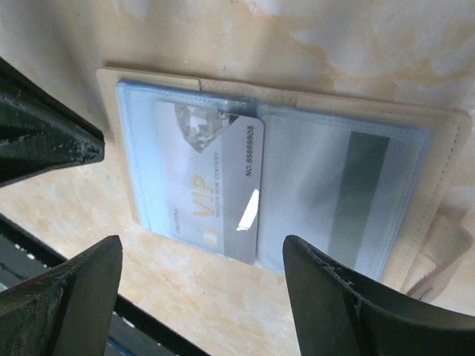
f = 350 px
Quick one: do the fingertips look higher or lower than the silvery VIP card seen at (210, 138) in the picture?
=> Lower
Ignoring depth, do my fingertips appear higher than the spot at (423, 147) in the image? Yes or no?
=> No
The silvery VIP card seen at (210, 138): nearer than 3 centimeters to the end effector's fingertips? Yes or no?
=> No
